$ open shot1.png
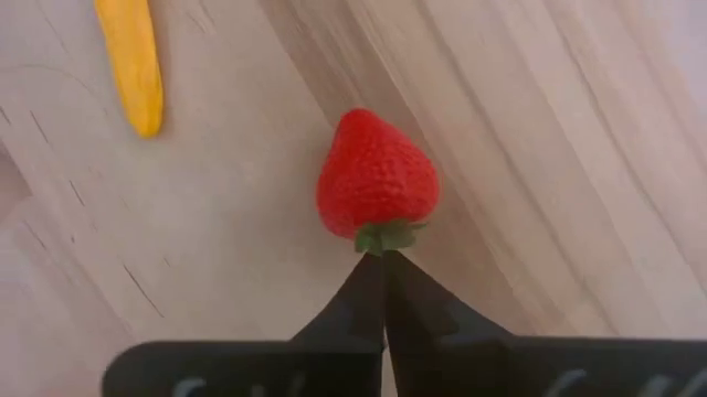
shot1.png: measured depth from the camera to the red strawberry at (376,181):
10.9 cm.
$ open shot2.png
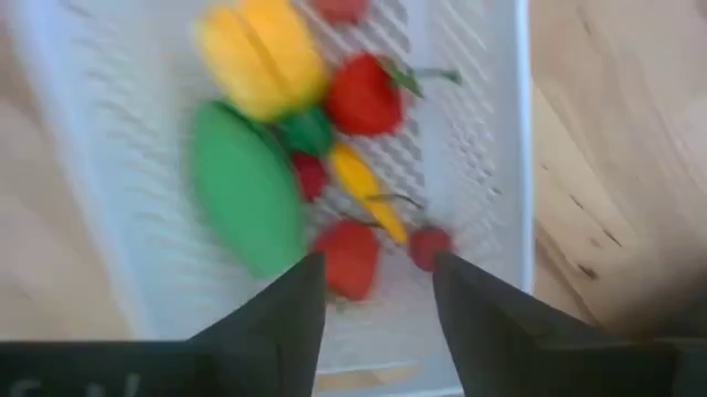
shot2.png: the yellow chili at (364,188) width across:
1.6 cm.
